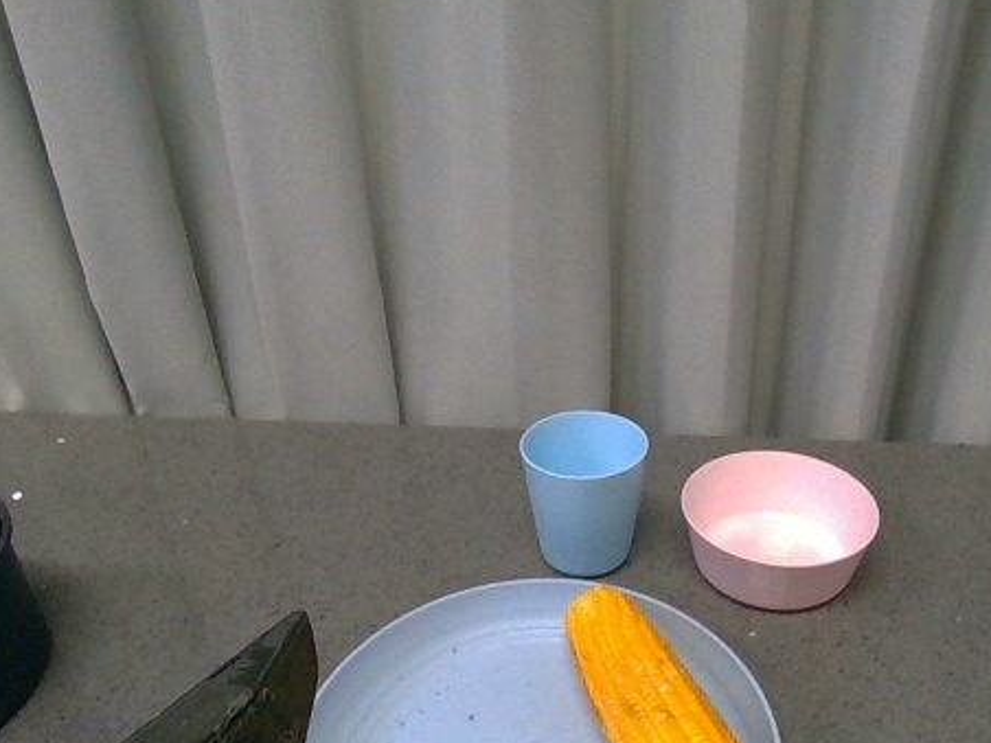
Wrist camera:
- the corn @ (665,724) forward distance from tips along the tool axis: 19.3 centimeters
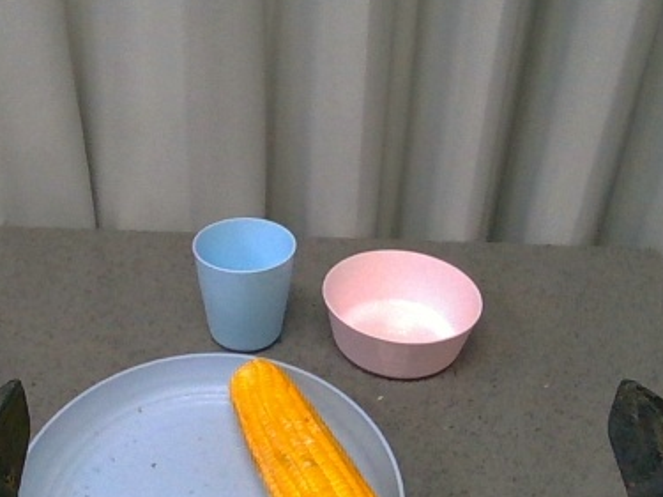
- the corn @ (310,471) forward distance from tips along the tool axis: 19.4 centimeters
